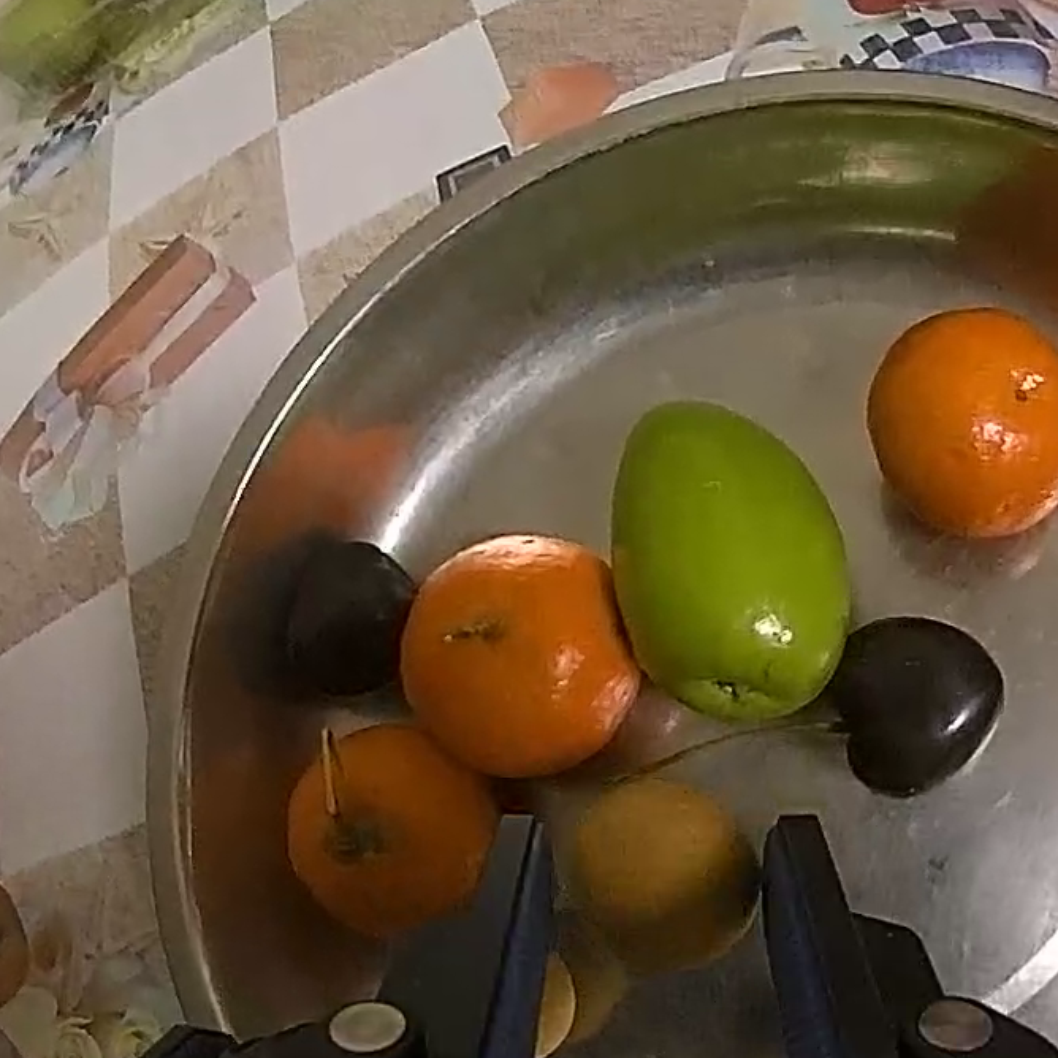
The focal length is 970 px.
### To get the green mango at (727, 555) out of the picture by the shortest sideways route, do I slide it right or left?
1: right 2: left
1

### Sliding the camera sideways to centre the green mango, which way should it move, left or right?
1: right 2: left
1

